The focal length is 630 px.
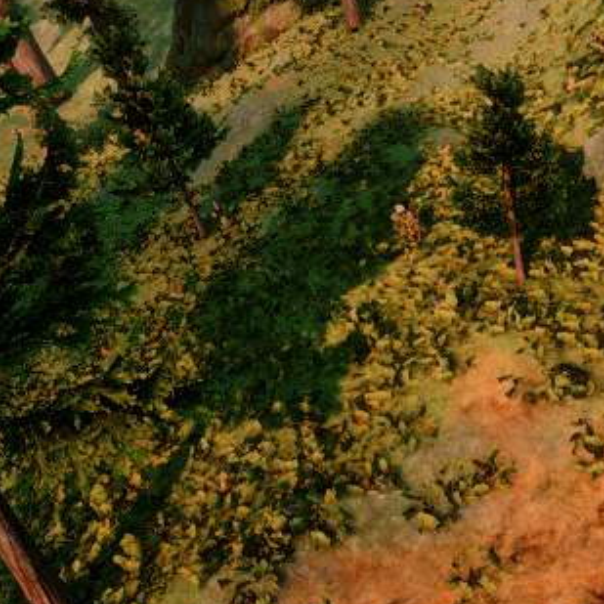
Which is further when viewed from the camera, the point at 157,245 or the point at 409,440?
the point at 157,245

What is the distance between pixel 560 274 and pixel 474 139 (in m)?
3.00

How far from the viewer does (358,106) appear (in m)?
19.9

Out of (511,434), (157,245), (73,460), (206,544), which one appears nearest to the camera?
(73,460)

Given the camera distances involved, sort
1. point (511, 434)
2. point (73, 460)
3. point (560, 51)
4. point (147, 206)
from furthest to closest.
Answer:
point (147, 206), point (560, 51), point (511, 434), point (73, 460)

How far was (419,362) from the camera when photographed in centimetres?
1008

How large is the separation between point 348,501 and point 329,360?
2.89 metres

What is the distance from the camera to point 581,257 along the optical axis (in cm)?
1045

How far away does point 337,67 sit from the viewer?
23415 millimetres

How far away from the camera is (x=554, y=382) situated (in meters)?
9.05

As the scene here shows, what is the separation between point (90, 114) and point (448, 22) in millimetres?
23740

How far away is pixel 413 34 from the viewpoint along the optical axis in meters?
23.3

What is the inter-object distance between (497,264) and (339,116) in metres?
10.6

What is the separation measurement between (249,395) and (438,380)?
141 inches

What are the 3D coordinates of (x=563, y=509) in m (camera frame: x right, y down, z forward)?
(3.47, 2.69, 8.11)

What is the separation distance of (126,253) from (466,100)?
12646mm

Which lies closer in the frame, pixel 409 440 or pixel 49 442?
pixel 49 442

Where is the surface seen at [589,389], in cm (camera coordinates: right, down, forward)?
(417, 124, 873)

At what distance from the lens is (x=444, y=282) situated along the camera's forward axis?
11.0 meters

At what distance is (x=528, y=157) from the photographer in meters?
9.05

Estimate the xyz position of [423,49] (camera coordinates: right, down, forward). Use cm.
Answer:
(451, -933, 2196)

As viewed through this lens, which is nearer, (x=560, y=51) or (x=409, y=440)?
(x=409, y=440)

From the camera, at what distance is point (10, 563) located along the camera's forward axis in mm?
8950
